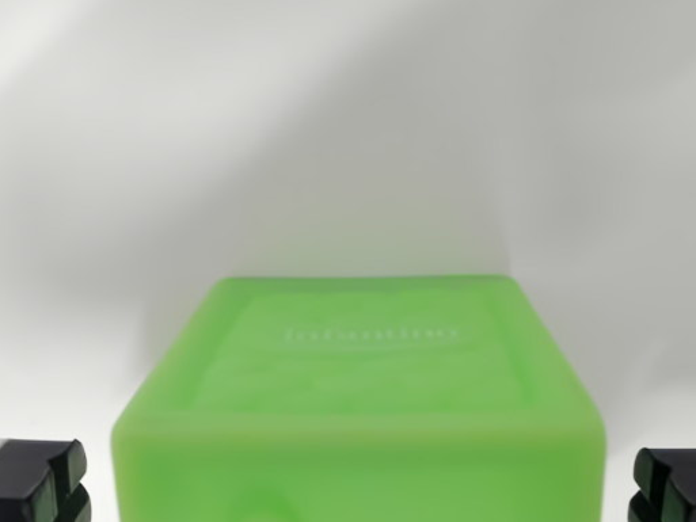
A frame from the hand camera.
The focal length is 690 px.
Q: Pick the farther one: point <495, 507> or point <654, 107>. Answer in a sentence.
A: It would be point <654, 107>.
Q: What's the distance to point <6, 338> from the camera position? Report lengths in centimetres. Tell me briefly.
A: Maybe 12.9 centimetres.
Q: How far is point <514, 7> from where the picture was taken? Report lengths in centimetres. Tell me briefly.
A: Approximately 11.0 centimetres.
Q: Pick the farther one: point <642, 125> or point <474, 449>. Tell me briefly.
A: Probably point <642, 125>.
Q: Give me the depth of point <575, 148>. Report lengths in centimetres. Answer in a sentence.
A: The depth is 11.5 centimetres.
